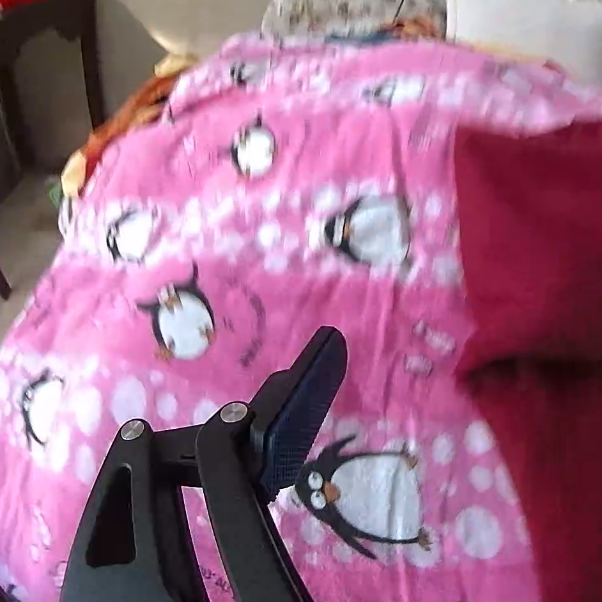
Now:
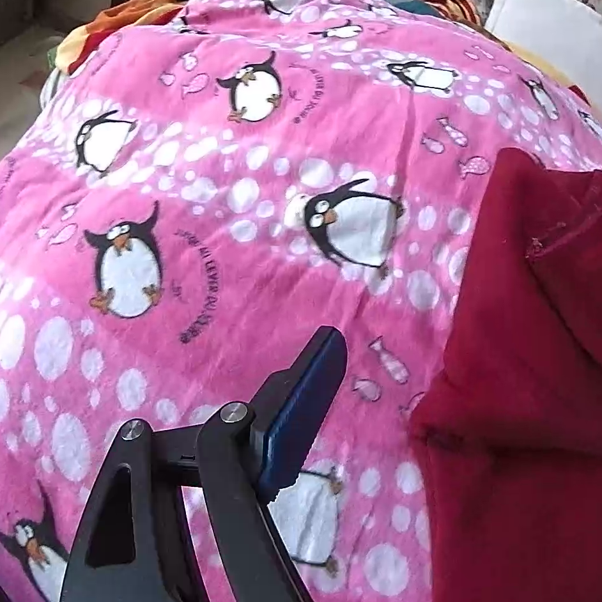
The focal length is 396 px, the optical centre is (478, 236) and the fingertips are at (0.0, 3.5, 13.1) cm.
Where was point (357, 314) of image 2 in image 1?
[394, 305]
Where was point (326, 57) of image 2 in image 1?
[306, 104]
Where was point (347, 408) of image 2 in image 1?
[404, 387]
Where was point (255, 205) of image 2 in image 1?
[281, 240]
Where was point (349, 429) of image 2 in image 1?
[410, 406]
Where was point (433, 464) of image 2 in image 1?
[495, 415]
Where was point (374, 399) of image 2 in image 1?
[428, 373]
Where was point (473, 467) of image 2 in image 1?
[532, 405]
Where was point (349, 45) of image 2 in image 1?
[324, 88]
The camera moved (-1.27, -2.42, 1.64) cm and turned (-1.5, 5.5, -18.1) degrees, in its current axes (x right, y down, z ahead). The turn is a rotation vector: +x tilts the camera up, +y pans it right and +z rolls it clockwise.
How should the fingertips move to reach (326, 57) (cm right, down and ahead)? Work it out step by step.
Match in image 1: (306, 104)
Lens distortion: large, but it has little effect on this depth
Corrected for the turn = (306, 104) rotated by (1.5, -5.5, 18.1) degrees = (312, 31)
Shift in y = 31 - 57 = -26 px
Pixels from centre = 31 - 236 = -205 px
Depth = (focal length * move down - pixels from centre * move ahead) / shift = (396 * (-2.42) - (-205) * 1.64) / (-26) = (-958.32 - (-336.2)) / (-26) = -622.12 / (-26) = 23.9 cm
Right of the camera ~ -10.5 cm
Down from the camera ~ -12.3 cm
From the fingertips = (right, down, depth) - fingertips = (-10.5, -12.3, 23.9) - (0.0, 3.5, 13.1) = (-10.5, -15.8, 10.8) cm
If I closed now, would that point be between the fingertips? no
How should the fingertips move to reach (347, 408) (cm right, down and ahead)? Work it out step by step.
Match in image 1: (404, 387)
Lens distortion: too large to triangulate
Depth by eye ~ 14.8 cm
Right of the camera ~ -5.5 cm
Down from the camera ~ 7.2 cm
From the fingertips = (right, down, depth) - fingertips = (-5.5, 7.2, 14.8) - (0.0, 3.5, 13.1) = (-5.5, 3.7, 1.7) cm
If I closed now, would that point be between the fingertips? no
